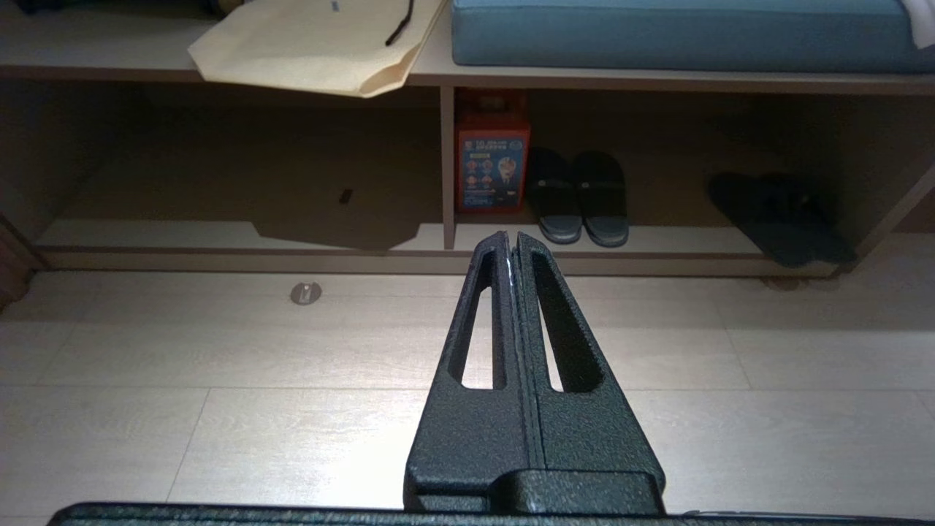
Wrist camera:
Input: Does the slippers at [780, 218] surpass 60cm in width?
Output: no
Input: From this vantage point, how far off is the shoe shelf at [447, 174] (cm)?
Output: 78.2cm
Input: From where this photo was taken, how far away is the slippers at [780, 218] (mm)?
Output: 948mm
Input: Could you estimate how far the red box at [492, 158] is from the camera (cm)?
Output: 88.7cm
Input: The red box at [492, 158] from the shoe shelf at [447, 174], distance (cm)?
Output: 14.2cm
